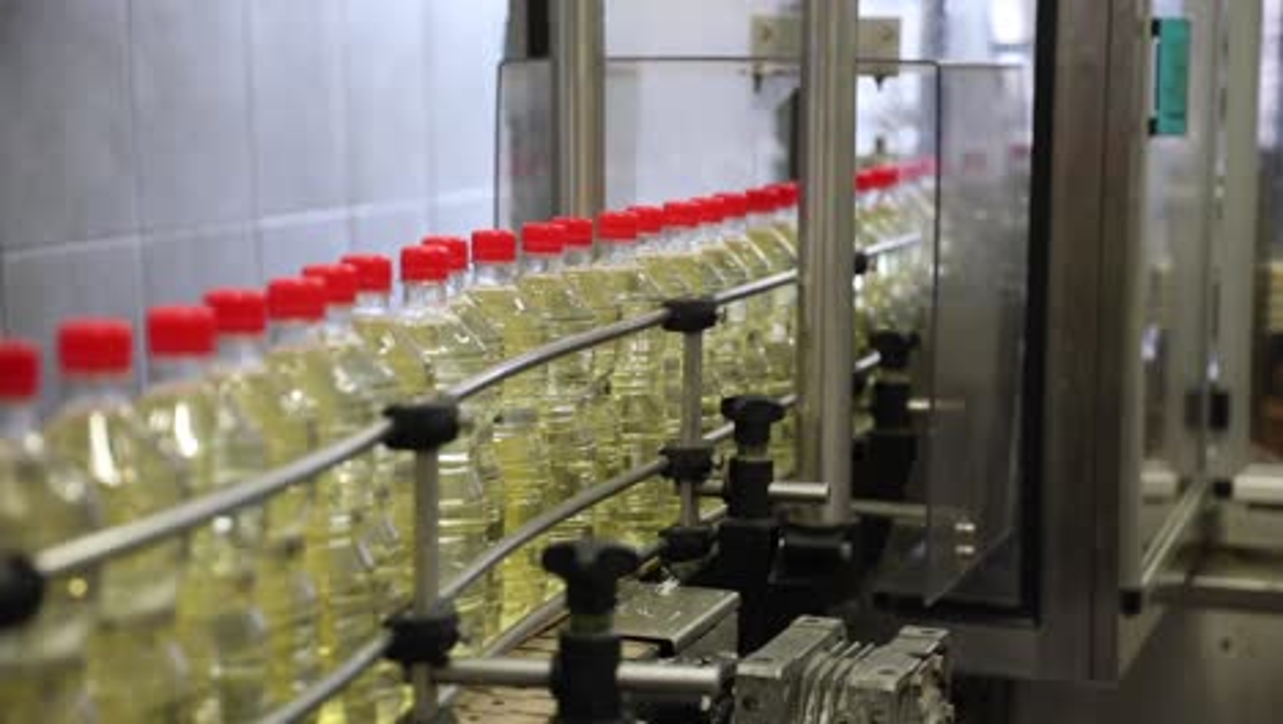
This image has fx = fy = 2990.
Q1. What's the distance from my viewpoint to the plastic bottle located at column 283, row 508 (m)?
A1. Estimated at 1.97 m.

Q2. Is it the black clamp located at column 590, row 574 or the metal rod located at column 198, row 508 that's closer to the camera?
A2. It looks like the metal rod is nearer.

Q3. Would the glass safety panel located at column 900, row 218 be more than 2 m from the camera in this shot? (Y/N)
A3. Y

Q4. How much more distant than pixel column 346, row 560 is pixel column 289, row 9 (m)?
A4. Roughly 0.80 m.

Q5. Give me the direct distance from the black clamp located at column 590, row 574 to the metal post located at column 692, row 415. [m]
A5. That's roughly 0.53 m.

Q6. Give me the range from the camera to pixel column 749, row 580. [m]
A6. Pixel column 749, row 580 sits about 2.57 m away.

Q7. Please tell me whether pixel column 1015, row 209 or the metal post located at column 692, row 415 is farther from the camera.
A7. That would be pixel column 1015, row 209.

